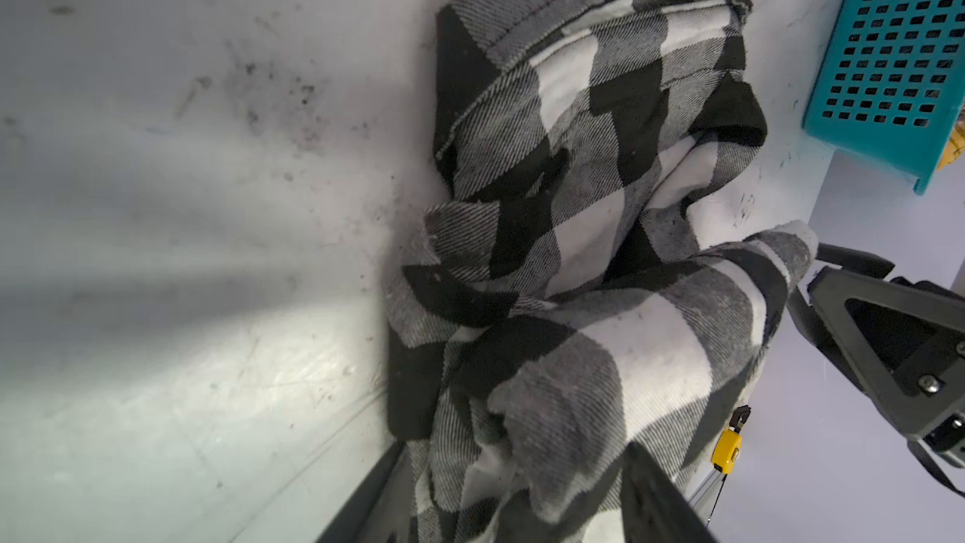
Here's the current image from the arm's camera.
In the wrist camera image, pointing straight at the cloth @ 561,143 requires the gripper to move up.
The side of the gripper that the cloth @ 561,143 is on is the right.
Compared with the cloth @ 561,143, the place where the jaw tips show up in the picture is lower.
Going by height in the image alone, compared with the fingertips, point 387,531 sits lower.
